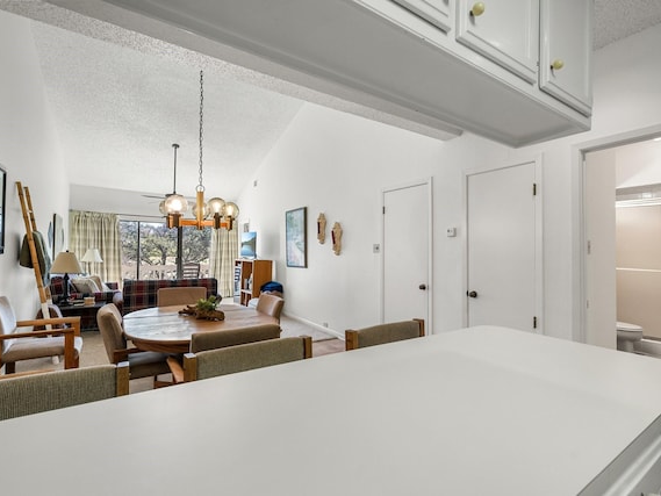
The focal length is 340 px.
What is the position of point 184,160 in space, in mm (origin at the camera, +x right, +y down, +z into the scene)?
(-2910, -1741, 6928)

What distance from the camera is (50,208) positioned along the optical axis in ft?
17.0

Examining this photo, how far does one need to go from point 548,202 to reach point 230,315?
2736 mm

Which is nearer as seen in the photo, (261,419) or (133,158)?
(261,419)

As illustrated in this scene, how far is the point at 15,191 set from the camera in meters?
3.33

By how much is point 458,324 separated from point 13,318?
3831 mm

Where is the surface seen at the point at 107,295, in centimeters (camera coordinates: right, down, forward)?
(-339, 73, 534)

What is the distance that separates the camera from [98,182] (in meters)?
7.63

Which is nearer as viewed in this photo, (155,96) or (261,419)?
(261,419)

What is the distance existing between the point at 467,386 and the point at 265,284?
601cm

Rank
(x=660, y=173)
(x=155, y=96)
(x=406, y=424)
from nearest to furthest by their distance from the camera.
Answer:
(x=406, y=424) < (x=660, y=173) < (x=155, y=96)

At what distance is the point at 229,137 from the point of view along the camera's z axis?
6.34m

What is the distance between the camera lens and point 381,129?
398 cm

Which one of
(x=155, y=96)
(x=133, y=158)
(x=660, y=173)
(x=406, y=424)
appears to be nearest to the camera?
(x=406, y=424)

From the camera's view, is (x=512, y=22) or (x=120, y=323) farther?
(x=120, y=323)

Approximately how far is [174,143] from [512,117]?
633 centimetres

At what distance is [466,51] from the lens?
0.87 meters

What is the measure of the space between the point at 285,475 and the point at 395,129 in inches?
148

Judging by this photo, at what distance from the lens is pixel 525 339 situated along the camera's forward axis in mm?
1452

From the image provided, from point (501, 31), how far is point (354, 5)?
1.70 ft

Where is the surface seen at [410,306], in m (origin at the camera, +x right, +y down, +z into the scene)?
(0.85, 0.61, 3.56)

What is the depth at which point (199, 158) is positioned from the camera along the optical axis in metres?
6.88

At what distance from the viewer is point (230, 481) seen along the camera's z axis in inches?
20.6
